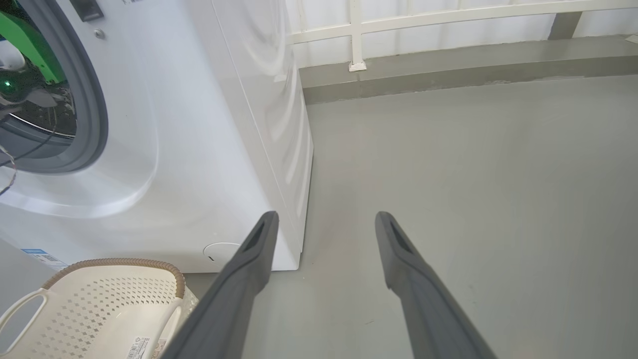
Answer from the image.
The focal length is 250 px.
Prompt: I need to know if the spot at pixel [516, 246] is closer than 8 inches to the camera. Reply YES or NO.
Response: NO

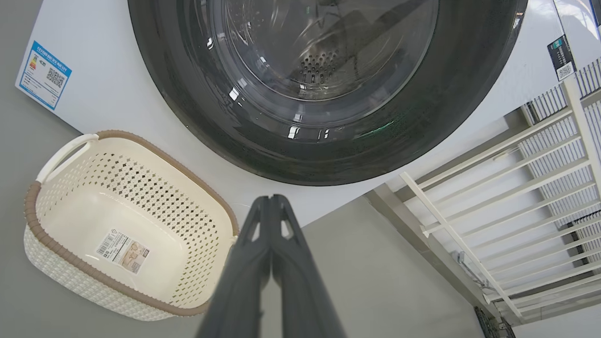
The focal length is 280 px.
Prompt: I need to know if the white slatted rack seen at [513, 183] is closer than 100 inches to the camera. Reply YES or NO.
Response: YES

